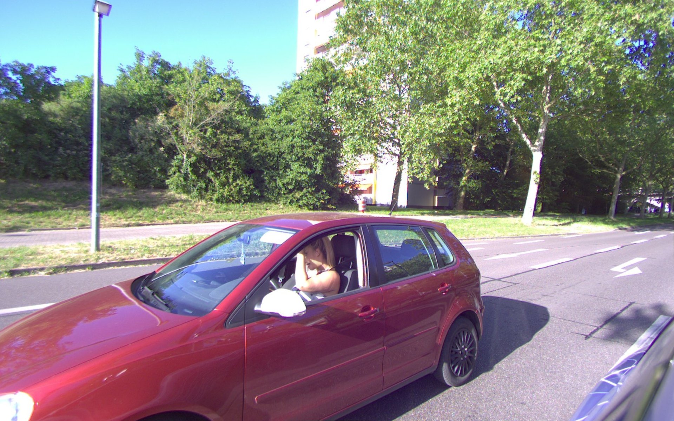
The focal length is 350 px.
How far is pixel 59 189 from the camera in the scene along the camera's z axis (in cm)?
1678

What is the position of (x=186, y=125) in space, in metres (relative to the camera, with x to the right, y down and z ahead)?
(-8.14, -4.35, 19.41)

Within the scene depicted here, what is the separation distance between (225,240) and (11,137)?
1981cm

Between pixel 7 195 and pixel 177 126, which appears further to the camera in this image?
pixel 177 126

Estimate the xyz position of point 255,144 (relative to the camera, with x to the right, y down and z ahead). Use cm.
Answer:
(-485, -374, 2197)

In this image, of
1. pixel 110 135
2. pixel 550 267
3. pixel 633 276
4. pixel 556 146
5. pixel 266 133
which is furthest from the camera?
pixel 556 146

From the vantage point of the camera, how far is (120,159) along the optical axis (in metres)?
18.4

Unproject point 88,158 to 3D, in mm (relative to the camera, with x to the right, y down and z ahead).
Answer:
(-12750, -2424, 18257)

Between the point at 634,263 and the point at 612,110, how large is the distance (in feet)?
62.4

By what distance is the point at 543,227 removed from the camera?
20566 millimetres

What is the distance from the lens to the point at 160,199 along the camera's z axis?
59.1ft

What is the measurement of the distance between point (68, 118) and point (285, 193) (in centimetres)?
1259

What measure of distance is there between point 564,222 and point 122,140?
30139 mm

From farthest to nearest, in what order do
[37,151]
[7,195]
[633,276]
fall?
[37,151] > [7,195] > [633,276]

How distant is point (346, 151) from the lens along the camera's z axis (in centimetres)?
2131

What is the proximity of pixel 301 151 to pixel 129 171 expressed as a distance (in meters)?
9.70

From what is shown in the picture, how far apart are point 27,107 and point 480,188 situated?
1492 inches

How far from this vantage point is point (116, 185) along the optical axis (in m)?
18.5

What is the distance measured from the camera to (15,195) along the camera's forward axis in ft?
51.1

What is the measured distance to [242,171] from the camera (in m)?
21.0

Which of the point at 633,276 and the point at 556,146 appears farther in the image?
the point at 556,146

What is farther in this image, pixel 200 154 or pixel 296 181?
pixel 296 181

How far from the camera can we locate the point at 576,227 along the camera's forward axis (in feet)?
73.7
